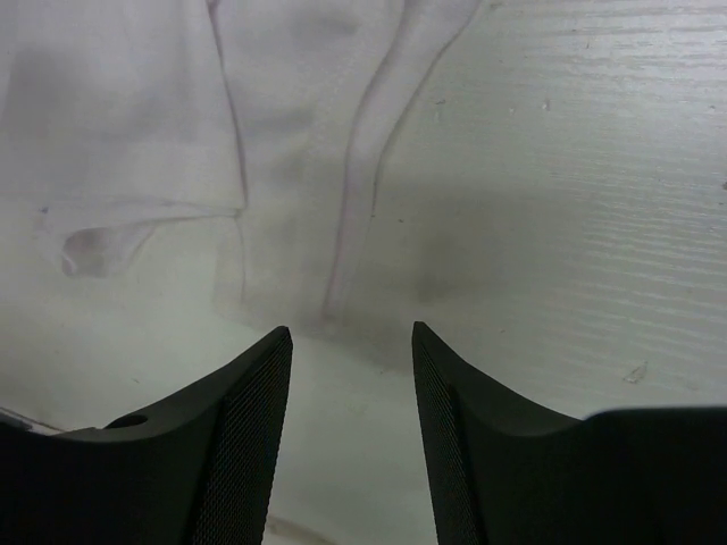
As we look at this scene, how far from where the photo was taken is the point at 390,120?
0.485 ft

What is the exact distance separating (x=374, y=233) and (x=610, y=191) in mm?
76

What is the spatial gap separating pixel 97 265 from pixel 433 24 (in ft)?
0.618

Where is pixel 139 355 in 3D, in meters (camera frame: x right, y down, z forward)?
(-0.114, 0.040, 0.223)

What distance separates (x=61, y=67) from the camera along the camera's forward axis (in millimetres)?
194

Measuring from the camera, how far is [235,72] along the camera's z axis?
0.163 meters

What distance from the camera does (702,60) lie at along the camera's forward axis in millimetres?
115

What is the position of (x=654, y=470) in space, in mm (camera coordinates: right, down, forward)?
(20, 13, 31)

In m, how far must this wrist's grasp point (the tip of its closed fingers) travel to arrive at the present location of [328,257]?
0.035

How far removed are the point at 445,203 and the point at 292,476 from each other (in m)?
0.143

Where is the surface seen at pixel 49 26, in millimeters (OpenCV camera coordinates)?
(-137, -108, 191)

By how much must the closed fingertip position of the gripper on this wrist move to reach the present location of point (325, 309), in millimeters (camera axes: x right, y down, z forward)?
(-11, -6, 27)

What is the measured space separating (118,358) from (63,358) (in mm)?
46

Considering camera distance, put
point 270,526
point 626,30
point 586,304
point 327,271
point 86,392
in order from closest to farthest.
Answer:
point 626,30 < point 586,304 < point 327,271 < point 270,526 < point 86,392

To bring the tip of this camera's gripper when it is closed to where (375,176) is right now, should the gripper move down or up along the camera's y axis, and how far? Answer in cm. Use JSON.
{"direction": "up", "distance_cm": 5.4}

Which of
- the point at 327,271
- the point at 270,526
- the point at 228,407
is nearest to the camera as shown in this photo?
the point at 228,407

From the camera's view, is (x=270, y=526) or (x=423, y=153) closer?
(x=423, y=153)

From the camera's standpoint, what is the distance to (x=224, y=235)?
18.5cm

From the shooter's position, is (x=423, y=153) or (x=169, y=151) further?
(x=169, y=151)

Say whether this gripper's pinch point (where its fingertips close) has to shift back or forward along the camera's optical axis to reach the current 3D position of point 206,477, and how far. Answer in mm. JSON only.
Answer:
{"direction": "back", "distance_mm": 77}

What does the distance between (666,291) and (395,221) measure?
3.37 inches

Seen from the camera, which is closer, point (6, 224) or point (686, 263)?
point (686, 263)

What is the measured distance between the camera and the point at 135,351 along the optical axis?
0.734ft

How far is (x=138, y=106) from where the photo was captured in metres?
0.184

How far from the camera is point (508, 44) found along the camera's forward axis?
0.425 feet

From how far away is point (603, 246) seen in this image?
134 millimetres

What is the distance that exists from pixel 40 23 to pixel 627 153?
0.781 feet
